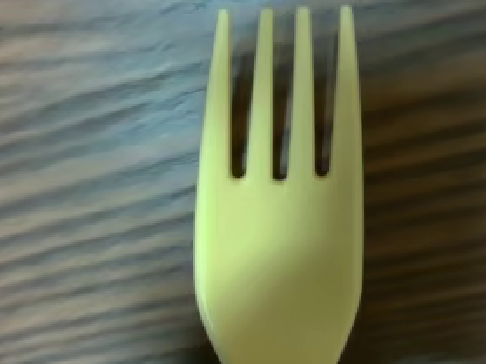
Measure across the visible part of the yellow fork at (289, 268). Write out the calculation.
True size ≈ 2.4 cm
Edges: (195, 268), (361, 268)
Size in pixels = 361 - 195 = 166 px
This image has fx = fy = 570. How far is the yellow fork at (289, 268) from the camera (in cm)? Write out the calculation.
Depth = focal length * true size / size in pixels = 570 * 2.4 / 166 = 8.2 cm
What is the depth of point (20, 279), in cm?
9.4
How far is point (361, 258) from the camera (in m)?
0.084
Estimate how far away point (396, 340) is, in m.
0.094
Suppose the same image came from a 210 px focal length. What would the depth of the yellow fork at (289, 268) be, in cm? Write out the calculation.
Depth = focal length * true size / size in pixels = 210 * 2.4 / 166 = 3.0 cm
